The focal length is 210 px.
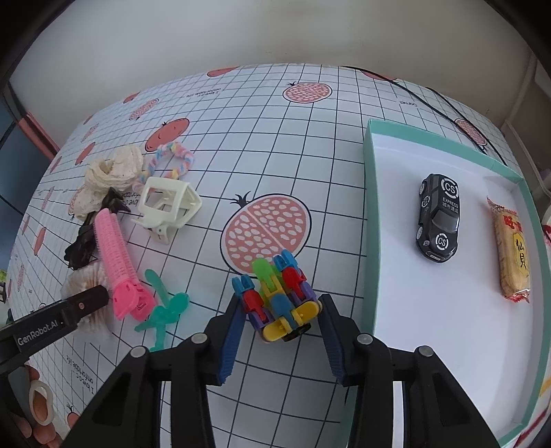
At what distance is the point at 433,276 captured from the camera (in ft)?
0.41

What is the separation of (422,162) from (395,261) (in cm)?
11.3

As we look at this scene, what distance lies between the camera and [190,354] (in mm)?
67

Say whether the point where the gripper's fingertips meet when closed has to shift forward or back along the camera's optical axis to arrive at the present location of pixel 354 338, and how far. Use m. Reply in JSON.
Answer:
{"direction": "back", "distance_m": 0.052}

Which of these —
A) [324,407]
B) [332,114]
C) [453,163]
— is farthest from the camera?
[332,114]

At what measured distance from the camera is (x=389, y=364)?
60 mm

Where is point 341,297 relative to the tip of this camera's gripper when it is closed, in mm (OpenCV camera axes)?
(40, -1, 3)

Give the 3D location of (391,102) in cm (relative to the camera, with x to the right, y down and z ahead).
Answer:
(15.2, -19.1, 21.2)

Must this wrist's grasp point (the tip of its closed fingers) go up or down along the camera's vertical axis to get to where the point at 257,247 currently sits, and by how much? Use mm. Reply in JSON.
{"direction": "up", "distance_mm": 34}

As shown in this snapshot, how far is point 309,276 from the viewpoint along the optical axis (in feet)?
0.46

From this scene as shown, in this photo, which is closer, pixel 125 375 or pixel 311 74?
pixel 125 375

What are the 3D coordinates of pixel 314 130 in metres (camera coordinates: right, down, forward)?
(0.037, -0.117, 0.196)

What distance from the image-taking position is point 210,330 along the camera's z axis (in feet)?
0.28

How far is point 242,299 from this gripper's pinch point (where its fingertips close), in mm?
31

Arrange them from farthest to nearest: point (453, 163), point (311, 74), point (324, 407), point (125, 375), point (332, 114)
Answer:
point (311, 74), point (332, 114), point (453, 163), point (324, 407), point (125, 375)

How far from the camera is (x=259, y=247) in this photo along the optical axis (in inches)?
6.02

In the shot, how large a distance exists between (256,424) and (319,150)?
0.23 m

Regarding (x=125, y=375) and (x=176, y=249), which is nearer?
(x=125, y=375)

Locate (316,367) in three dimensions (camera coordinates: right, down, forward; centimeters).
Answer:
(2.4, 7.8, 11.7)

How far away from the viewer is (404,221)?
144 mm

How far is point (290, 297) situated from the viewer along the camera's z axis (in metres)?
0.11

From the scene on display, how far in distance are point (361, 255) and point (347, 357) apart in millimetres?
86

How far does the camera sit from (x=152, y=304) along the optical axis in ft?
0.44

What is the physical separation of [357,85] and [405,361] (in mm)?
333

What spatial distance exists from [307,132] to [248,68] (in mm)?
242

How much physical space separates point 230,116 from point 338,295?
0.23m

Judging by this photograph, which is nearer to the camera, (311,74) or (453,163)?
(453,163)
